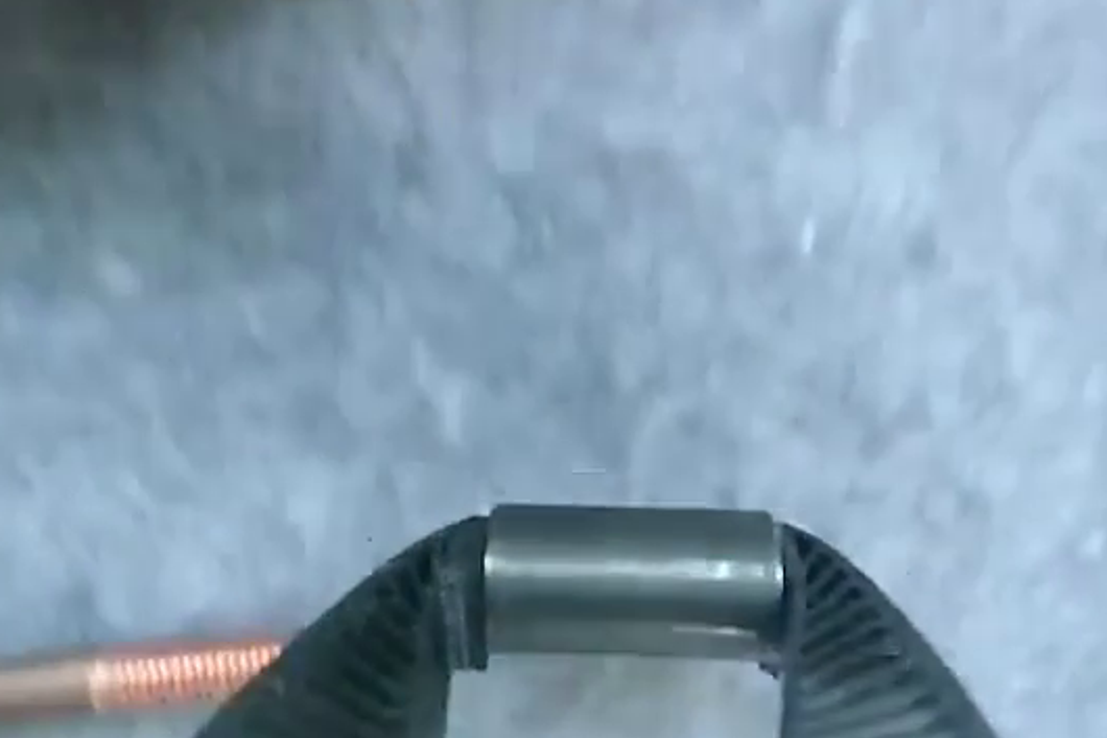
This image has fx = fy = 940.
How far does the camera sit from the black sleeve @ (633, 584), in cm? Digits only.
11.0
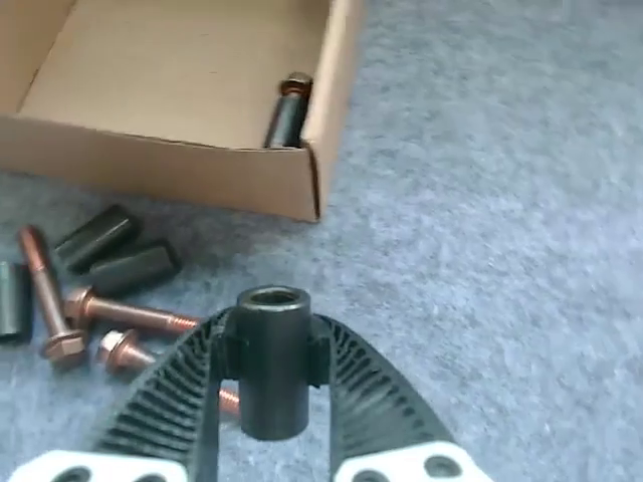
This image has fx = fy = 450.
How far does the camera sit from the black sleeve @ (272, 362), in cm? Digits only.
11.2
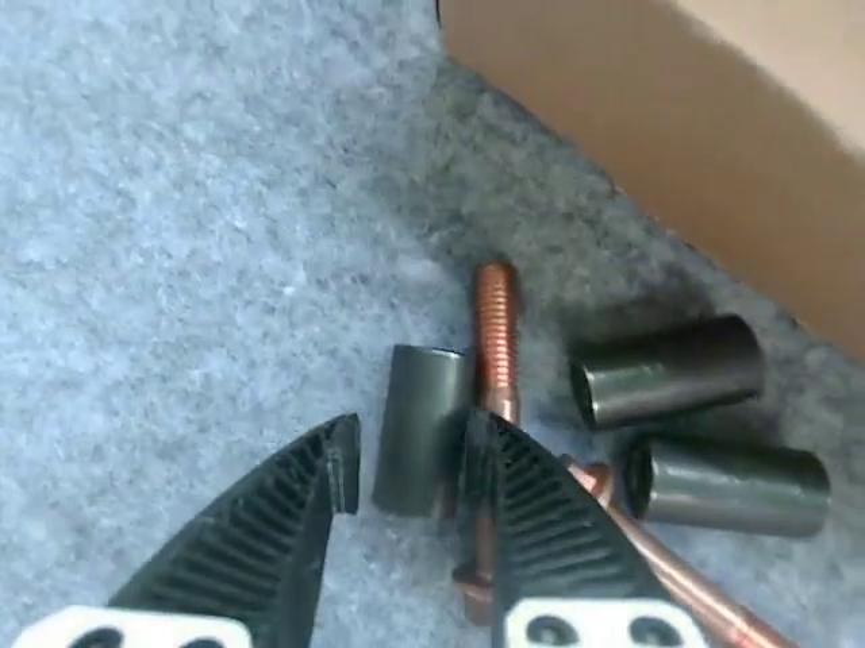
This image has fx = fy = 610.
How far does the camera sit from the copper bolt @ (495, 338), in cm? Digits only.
13.4
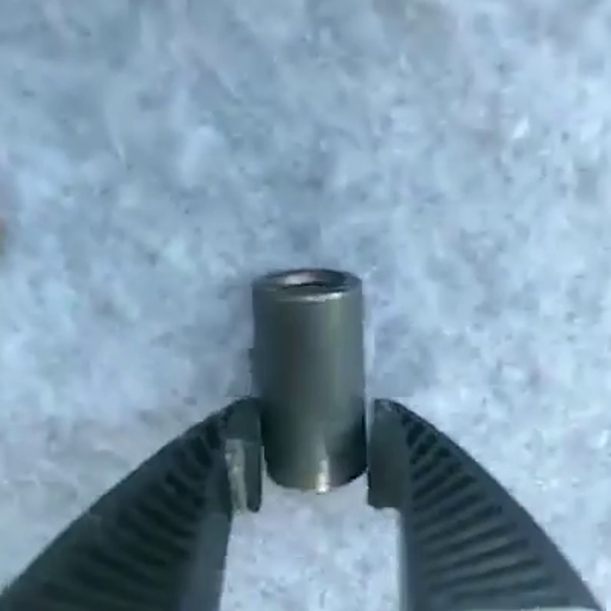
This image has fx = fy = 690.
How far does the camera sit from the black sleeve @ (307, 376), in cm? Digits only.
10.8
